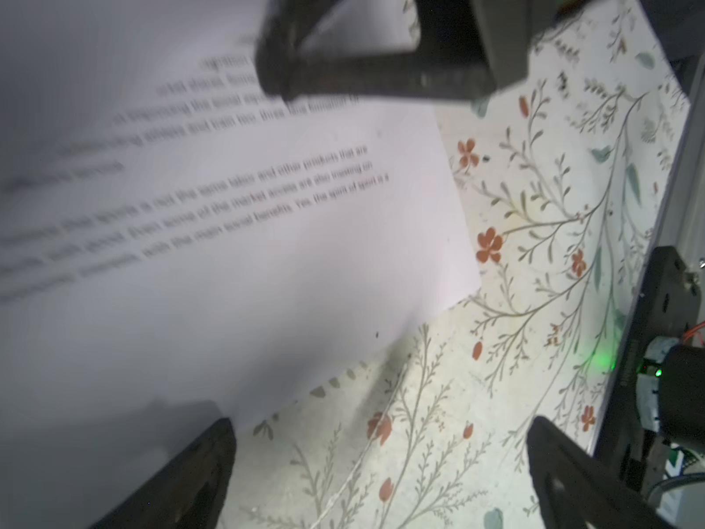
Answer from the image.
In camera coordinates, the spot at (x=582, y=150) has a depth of 18.3 centimeters.
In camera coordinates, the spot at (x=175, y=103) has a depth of 10.3 centimeters.
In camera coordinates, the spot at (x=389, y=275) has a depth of 12.8 centimeters.
